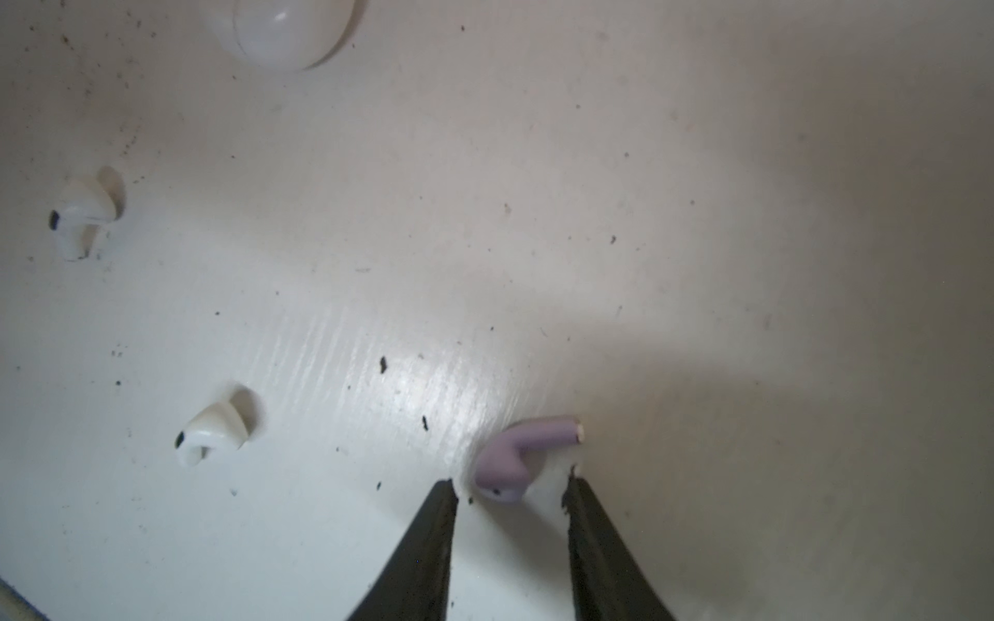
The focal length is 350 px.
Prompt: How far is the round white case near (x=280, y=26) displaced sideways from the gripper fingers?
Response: 5.9 cm left

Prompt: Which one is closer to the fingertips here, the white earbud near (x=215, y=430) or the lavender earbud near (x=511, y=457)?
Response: The lavender earbud

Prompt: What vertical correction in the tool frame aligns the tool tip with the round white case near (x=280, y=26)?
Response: 10.7 cm up

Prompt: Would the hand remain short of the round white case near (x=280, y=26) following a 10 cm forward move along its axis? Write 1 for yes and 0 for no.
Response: 0

